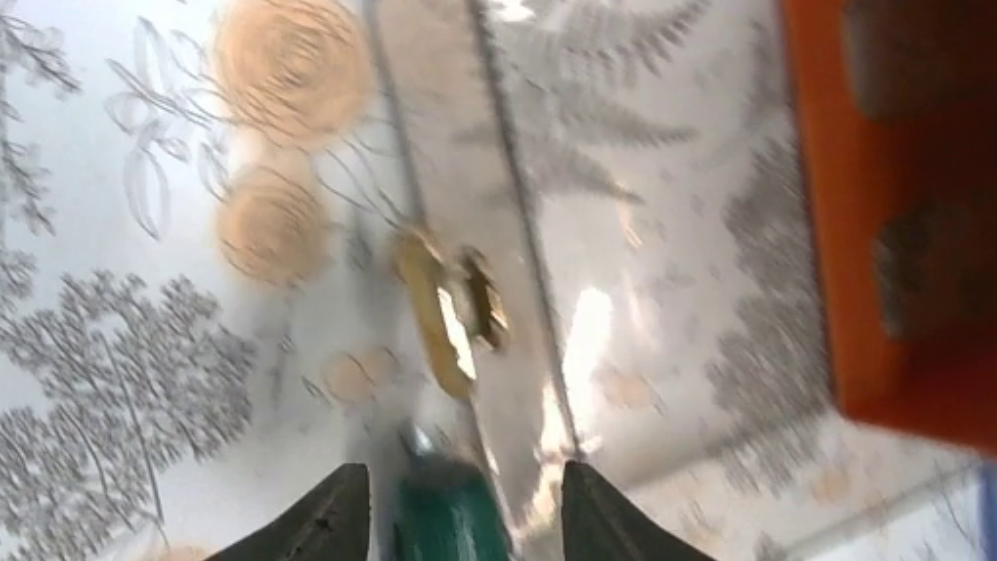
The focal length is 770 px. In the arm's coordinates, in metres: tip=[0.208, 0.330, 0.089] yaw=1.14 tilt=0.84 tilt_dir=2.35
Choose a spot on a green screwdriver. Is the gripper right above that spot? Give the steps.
Green screwdriver: at (452, 548)
Going straight down, the gripper lands at: (376, 428)
Offset right in the image ≈ 0.014 m
Offset up in the image ≈ -0.028 m
Image right, in the arm's axes = (cos(yaw), sin(yaw)) = (cos(1.14), sin(1.14)) = (0.418, 0.909)
Image up, in the arm's axes = (-sin(yaw), cos(yaw)) = (-0.909, 0.418)
Move = offset right × image right + offset up × image up = 0.014 × (0.418, 0.909) + (-0.028) × (-0.909, 0.418) = (0.031, 0.001) m
Target = tip + move = (0.208, 0.330) + (0.031, 0.001) = (0.239, 0.331) m
Distance to move = √(0.031² + 0.001²) = 0.031 m
Lined up (within 0.02 m)? 0.031 ≥ 0.02, so no
